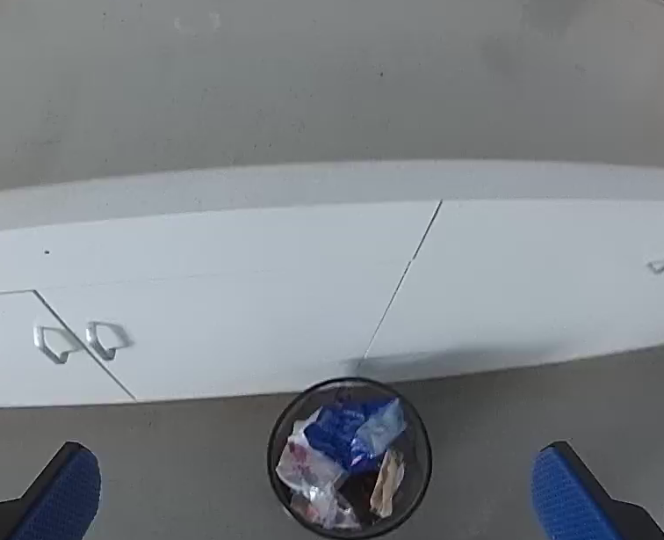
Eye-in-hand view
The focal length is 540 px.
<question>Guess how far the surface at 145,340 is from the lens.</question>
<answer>Approximately 63.2 cm.</answer>
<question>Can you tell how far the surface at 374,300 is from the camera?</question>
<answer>It's roughly 61.3 cm from the lens.</answer>
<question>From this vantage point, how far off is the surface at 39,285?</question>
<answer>Close to 46.3 cm.</answer>
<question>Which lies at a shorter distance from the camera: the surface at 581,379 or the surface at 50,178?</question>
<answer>Pretty sure it's the surface at 50,178.</answer>
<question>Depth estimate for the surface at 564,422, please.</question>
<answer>I'd estimate 102.5 cm.</answer>
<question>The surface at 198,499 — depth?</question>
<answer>Approximately 88.5 cm.</answer>
